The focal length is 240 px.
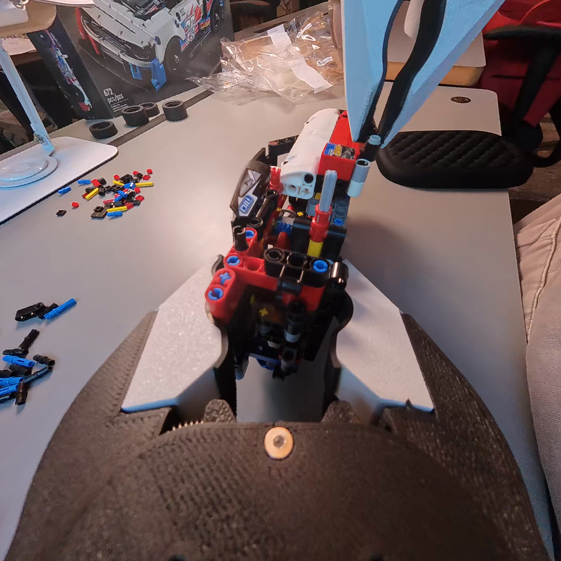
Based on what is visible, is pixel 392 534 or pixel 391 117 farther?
pixel 391 117

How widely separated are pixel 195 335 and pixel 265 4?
1184 mm

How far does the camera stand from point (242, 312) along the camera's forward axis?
0.097 metres

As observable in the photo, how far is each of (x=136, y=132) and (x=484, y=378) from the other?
606 millimetres

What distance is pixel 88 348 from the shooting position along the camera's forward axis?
0.192 m

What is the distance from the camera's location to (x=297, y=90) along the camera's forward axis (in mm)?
484

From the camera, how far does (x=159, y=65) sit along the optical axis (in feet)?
1.665

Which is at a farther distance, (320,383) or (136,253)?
(136,253)

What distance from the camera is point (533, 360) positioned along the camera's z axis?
0.535ft

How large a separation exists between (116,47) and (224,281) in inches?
24.86

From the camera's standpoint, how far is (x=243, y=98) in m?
0.527

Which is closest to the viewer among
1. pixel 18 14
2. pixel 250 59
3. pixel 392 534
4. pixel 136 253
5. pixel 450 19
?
pixel 392 534

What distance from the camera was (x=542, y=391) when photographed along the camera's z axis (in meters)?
0.149

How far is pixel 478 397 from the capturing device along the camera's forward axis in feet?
0.207

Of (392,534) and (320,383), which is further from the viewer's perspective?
(320,383)

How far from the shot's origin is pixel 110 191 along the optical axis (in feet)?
1.071

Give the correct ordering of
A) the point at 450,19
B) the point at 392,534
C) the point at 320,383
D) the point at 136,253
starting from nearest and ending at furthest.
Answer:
the point at 392,534 → the point at 450,19 → the point at 320,383 → the point at 136,253

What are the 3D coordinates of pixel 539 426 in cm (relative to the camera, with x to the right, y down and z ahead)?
(15.4, 8.7, 14.2)

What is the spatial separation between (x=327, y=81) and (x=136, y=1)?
1.254 ft

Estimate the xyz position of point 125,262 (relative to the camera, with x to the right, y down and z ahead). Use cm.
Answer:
(-16.2, -1.9, 24.7)

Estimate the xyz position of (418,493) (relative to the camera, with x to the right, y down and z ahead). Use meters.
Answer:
(0.025, 0.039, 0.044)

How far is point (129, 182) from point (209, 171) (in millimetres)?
112

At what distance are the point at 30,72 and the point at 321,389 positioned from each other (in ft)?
7.432
